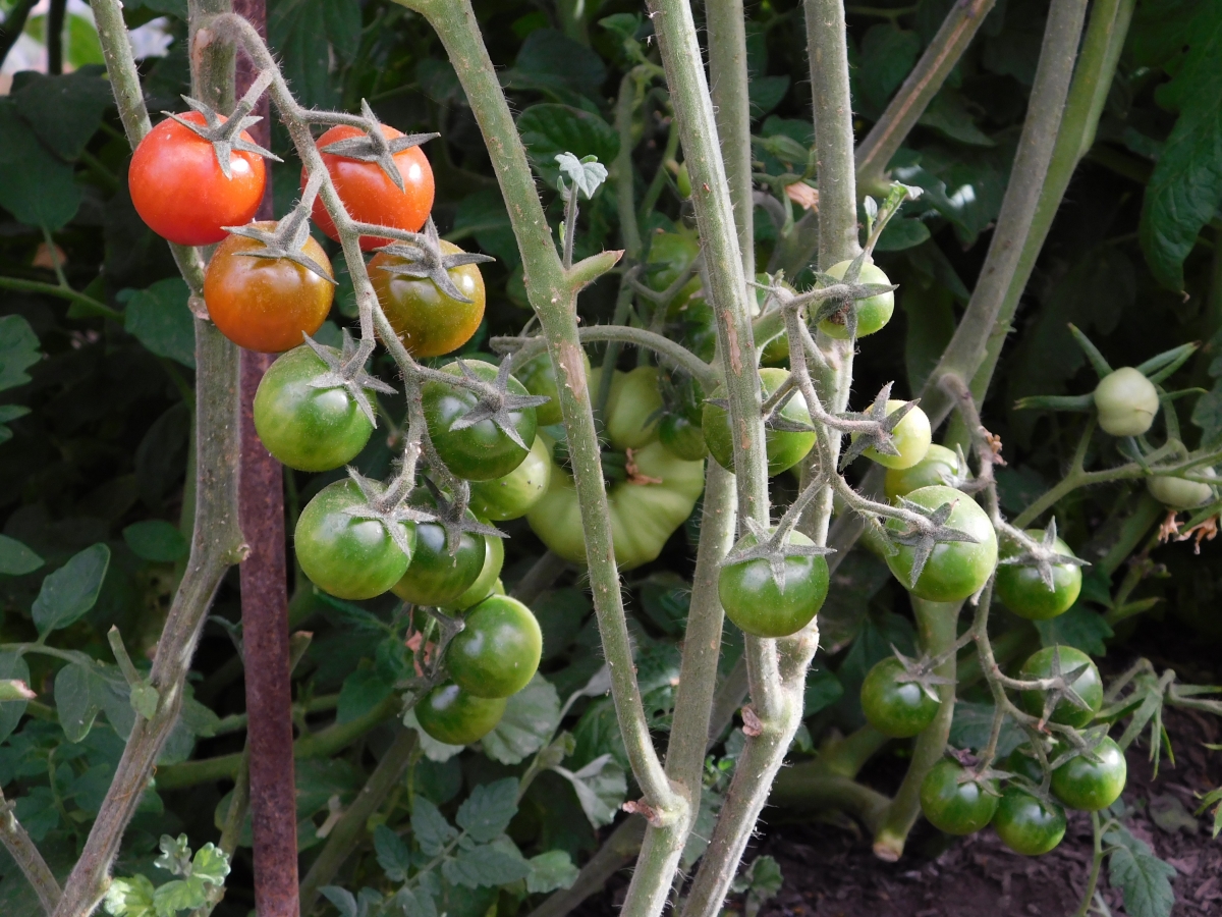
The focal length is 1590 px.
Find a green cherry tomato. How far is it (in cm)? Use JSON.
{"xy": [307, 415], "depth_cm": 33.7}
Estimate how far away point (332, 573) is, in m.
0.34
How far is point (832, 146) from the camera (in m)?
0.41
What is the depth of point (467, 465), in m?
0.36
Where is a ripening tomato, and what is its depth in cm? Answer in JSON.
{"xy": [193, 184], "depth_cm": 34.0}
